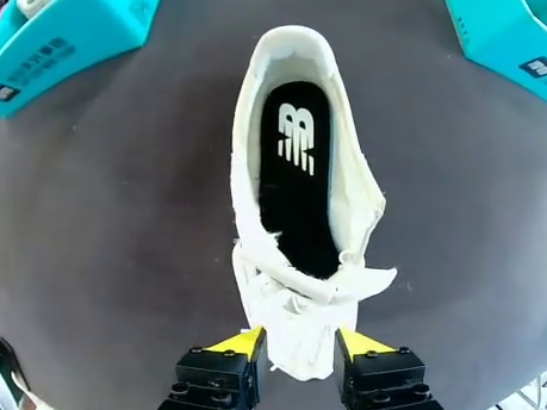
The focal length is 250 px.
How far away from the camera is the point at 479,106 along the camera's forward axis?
0.23 m

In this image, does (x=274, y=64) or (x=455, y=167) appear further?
(x=455, y=167)

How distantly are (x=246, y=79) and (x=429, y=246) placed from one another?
0.24 meters

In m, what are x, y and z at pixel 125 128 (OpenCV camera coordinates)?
(-0.168, -0.091, 0.240)

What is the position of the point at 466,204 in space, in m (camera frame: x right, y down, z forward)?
(0.225, -0.008, 0.232)

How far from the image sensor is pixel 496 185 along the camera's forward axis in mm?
229

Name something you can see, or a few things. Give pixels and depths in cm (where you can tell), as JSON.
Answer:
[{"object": "black insole", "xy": [297, 169], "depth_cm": 19.8}, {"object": "tongue", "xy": [299, 342]}, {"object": "opened shoe", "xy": [249, 122], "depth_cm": 15.9}]

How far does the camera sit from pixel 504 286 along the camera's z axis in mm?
233

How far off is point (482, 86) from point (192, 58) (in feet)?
1.20

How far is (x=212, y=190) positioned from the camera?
24.0 centimetres

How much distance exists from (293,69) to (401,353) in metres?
0.17

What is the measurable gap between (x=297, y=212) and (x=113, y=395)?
413 millimetres

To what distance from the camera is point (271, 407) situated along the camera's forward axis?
24.9cm

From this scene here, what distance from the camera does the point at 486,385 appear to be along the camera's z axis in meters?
0.24

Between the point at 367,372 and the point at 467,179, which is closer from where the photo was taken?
the point at 367,372

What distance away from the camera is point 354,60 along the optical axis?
0.23 meters

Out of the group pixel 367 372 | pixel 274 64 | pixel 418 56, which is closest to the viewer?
pixel 367 372

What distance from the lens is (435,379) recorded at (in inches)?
9.50
